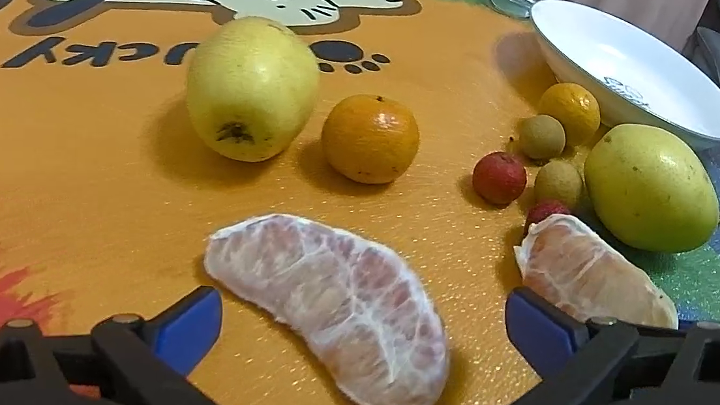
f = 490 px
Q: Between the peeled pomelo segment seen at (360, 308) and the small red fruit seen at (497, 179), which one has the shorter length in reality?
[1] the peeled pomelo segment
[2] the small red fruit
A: 2
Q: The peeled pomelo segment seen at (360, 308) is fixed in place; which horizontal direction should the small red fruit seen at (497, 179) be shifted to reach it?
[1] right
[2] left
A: 2
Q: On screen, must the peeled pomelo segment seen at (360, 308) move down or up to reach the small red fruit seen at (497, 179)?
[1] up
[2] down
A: 1
